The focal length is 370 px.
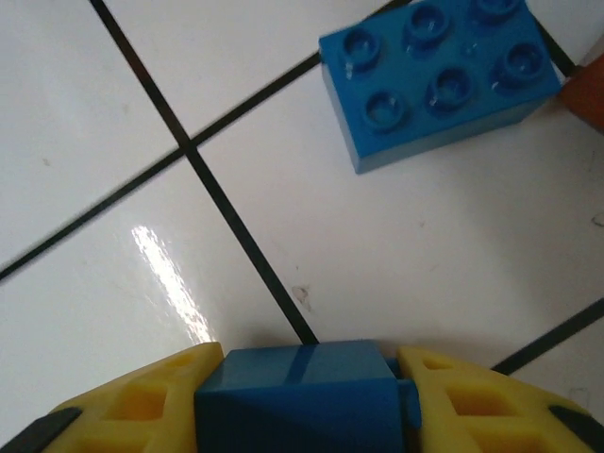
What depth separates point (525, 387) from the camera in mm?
67

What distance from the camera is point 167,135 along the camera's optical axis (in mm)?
112

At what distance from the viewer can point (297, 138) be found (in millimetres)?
107

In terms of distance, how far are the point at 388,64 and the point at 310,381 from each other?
0.238ft

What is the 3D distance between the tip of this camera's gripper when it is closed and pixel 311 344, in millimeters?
8

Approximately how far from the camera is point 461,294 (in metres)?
0.10

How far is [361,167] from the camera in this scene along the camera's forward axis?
9.7 centimetres

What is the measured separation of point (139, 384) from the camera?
7.0 centimetres

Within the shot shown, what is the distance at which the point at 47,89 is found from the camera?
117 millimetres

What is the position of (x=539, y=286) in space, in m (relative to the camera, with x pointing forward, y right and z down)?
(0.097, 0.062, 0.015)

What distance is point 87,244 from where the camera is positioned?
0.11 meters

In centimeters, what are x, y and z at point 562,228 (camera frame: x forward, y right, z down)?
(9.7, 6.9, 0.0)

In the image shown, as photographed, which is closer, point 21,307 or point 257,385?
point 257,385

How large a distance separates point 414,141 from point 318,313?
0.05 meters

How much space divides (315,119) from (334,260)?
40 mm

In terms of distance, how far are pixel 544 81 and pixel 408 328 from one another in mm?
67

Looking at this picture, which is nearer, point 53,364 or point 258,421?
point 258,421

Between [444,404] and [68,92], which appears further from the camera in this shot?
[68,92]

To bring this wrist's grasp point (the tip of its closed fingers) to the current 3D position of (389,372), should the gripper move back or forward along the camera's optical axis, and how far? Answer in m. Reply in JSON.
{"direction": "back", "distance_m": 0.020}

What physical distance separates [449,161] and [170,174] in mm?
80

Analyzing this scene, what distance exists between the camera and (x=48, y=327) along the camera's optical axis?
0.11m

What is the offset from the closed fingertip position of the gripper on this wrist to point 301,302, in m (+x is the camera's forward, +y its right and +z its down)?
(0.010, -0.002, -0.014)

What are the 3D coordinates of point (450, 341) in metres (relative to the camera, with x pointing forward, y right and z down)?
(0.098, 0.039, 0.029)

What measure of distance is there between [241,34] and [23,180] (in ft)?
0.27

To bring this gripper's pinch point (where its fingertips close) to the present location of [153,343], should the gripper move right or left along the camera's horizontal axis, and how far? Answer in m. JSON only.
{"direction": "left", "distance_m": 0.045}
